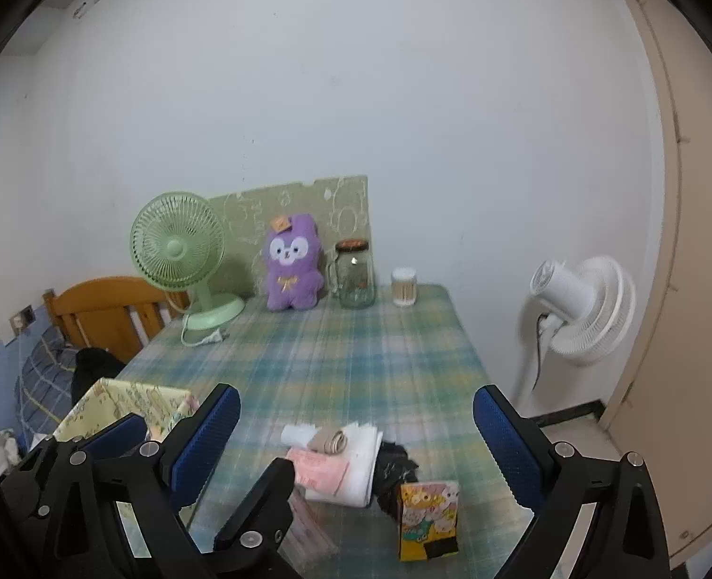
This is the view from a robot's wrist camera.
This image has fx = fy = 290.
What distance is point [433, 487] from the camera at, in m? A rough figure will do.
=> 0.20
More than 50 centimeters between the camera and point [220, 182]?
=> Yes
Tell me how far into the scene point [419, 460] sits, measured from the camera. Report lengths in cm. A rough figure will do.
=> 28
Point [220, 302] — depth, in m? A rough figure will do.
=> 0.70
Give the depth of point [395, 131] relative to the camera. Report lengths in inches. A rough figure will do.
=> 24
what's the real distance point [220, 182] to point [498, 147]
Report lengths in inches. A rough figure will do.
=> 28
